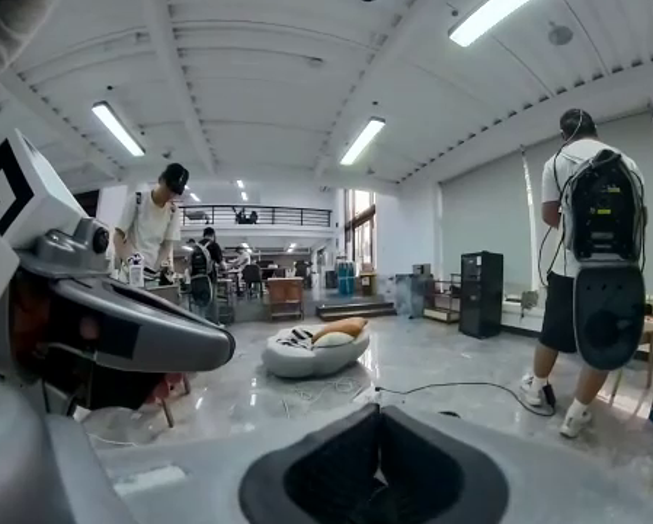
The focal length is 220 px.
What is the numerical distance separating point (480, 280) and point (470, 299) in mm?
294

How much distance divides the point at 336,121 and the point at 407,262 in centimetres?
306.4

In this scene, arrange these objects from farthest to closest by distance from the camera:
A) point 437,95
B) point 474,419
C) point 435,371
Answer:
point 437,95, point 435,371, point 474,419

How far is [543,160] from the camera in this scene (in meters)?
1.883

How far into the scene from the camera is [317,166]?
156.99 inches

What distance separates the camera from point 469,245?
10.278ft

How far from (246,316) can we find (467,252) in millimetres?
4140

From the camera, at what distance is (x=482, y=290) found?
2104mm

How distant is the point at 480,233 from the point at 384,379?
2.842 metres

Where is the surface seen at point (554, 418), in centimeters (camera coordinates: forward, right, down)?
(55.6, 115.6, 79.6)

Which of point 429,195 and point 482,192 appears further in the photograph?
point 429,195

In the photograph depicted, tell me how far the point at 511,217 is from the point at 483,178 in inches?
34.31

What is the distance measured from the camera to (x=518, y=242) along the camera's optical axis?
226.2 cm

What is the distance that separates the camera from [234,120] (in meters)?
2.802

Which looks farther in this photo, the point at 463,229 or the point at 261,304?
the point at 261,304

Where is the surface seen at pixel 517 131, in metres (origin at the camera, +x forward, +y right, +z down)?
(2.018, 2.337, -1.848)

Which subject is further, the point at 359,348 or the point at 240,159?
the point at 240,159

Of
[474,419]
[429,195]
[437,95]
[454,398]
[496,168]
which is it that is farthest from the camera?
[429,195]

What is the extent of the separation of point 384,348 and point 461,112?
316.5cm

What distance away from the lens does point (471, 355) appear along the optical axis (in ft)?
5.305

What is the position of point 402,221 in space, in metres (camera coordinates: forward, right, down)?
(4.783, 1.688, -0.949)

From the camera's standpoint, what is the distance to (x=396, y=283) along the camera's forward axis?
412.1cm

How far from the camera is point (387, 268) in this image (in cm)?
535.7
